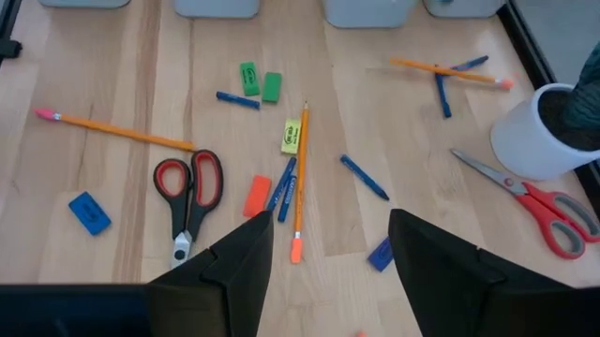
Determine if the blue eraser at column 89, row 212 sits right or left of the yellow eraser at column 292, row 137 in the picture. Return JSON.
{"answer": "left"}
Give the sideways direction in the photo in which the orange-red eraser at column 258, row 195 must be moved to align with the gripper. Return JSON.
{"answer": "right"}
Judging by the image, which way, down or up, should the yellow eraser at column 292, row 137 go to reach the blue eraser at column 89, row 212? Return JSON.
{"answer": "down"}
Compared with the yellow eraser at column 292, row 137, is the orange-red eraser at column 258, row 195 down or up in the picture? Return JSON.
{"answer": "down"}
